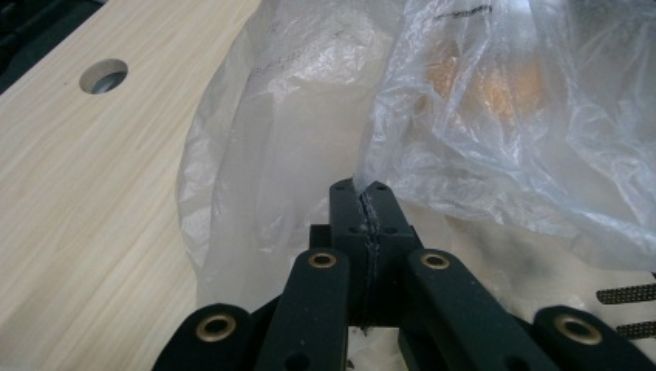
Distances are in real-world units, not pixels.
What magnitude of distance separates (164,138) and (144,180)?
0.044 meters

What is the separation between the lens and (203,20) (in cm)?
37.9

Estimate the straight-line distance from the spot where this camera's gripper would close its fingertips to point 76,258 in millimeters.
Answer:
251

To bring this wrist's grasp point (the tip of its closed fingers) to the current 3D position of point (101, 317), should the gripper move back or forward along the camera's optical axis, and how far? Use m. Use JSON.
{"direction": "forward", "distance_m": 0.120}

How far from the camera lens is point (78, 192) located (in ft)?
0.924

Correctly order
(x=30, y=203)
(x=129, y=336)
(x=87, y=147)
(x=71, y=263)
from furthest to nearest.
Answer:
(x=87, y=147) > (x=30, y=203) > (x=71, y=263) > (x=129, y=336)

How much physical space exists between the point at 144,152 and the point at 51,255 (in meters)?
0.106

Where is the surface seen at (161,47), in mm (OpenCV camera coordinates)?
(-180, -150, 362)

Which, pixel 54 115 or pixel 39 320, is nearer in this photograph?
pixel 39 320

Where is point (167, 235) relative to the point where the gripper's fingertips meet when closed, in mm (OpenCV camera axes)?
(-134, 31, 146)

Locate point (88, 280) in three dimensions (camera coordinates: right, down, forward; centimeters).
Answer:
(-17.7, 7.0, 24.6)

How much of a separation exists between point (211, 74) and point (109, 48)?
131 millimetres

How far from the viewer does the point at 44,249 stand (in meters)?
0.259

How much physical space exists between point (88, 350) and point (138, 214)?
99 millimetres

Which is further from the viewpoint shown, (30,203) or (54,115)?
(54,115)

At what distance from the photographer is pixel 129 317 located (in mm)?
232

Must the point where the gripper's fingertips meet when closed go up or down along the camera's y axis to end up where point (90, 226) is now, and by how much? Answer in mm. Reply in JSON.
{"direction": "down", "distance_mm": 25}

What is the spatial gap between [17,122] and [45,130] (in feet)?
0.107

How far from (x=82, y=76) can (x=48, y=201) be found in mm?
147

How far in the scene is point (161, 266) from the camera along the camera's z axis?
0.248 meters

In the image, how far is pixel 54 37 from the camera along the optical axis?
1.443m

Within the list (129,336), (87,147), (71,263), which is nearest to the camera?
(129,336)

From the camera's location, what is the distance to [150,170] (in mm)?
288

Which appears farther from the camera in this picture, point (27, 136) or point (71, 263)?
point (27, 136)

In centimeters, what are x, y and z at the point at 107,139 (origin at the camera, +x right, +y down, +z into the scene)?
(-20.3, -4.2, 30.6)

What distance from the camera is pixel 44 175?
291 mm

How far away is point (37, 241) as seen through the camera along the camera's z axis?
0.262m
